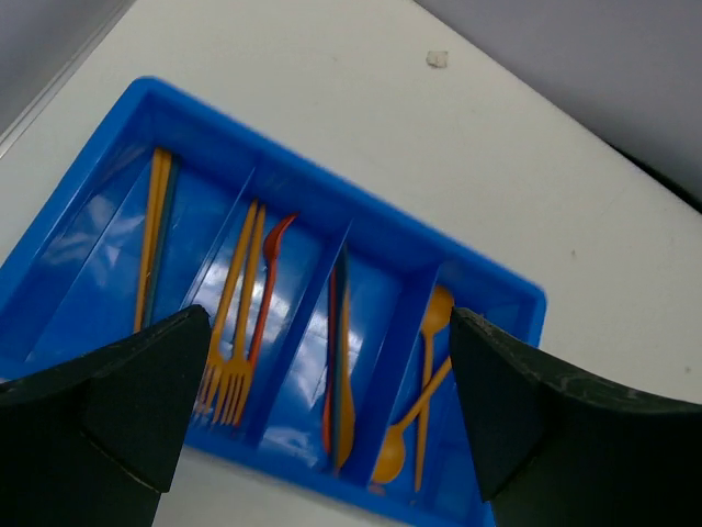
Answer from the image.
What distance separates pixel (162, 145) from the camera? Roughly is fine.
approximately 342mm

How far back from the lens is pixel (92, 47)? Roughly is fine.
approximately 358mm

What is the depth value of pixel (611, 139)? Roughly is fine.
approximately 548mm

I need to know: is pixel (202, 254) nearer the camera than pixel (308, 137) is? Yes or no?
yes

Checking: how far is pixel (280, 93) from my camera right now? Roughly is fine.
approximately 401mm

